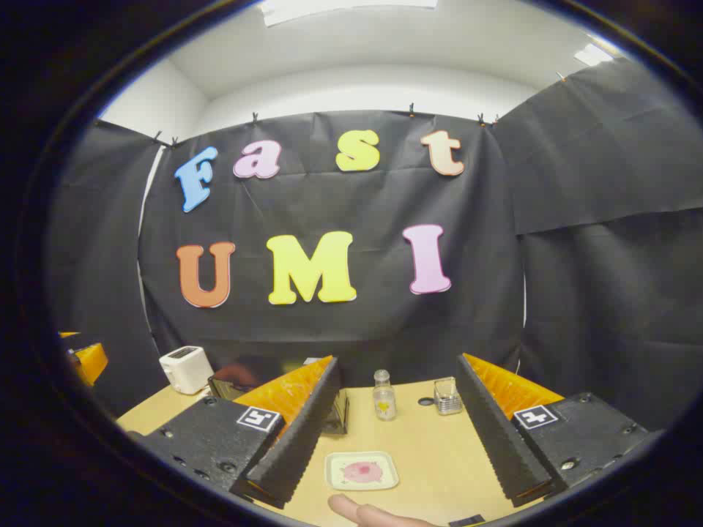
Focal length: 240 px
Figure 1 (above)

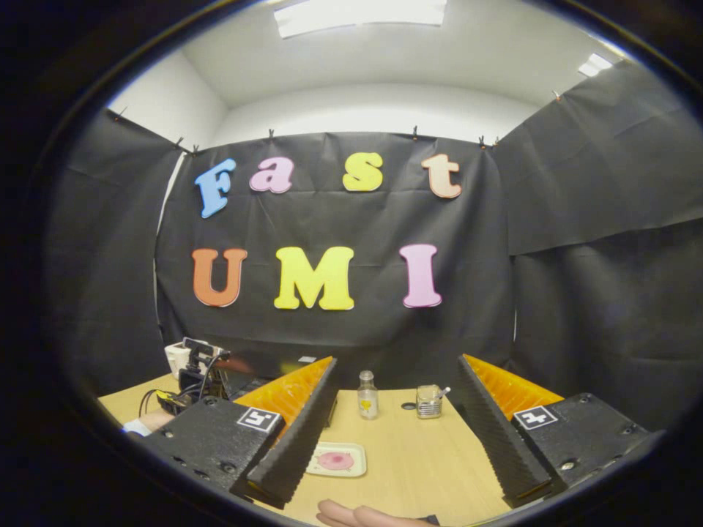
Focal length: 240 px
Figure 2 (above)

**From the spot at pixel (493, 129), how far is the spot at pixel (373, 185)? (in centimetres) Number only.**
99

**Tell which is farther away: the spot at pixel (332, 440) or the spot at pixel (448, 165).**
spot at pixel (448, 165)

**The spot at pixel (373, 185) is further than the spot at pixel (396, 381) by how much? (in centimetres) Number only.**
16

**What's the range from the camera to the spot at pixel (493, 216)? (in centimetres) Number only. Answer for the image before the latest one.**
93

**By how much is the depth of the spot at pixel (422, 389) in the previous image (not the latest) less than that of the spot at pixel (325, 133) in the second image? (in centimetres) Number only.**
43

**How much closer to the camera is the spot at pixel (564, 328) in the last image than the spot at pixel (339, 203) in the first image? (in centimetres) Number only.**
41

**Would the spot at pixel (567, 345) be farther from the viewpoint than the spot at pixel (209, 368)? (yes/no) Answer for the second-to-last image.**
no

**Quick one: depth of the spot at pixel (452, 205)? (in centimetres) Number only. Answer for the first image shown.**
95

